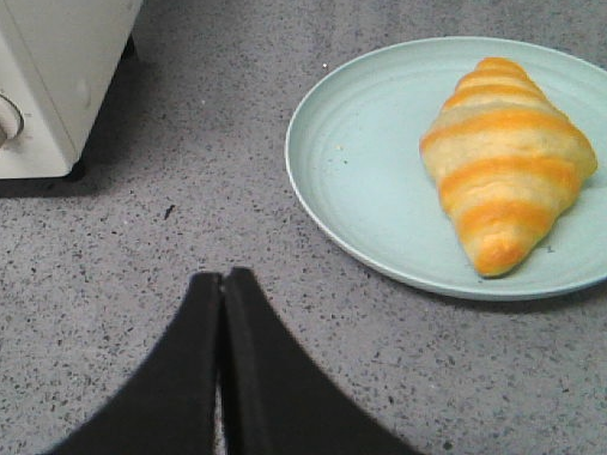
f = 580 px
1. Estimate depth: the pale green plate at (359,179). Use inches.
14 inches
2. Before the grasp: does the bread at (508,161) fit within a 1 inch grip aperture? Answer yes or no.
no
